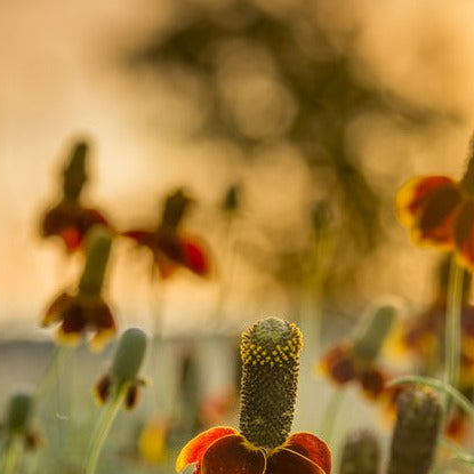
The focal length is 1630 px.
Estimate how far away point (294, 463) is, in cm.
39.9
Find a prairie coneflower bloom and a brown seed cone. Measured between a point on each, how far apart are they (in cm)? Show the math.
Prairie coneflower bloom: at (262, 427), depth ~ 39.9 cm
Brown seed cone: at (268, 380), depth ~ 39.1 cm
Gap in the image plane ~ 1.2 cm
Depth gap = 39.9 - 39.1 = 0.8 cm
Distance = sqrt(gap in the image plane**2 + depth gap**2) = sqrt(1.2**2 + 0.8**2) = 1.4 cm
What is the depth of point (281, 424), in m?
0.40
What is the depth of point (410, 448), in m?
0.47
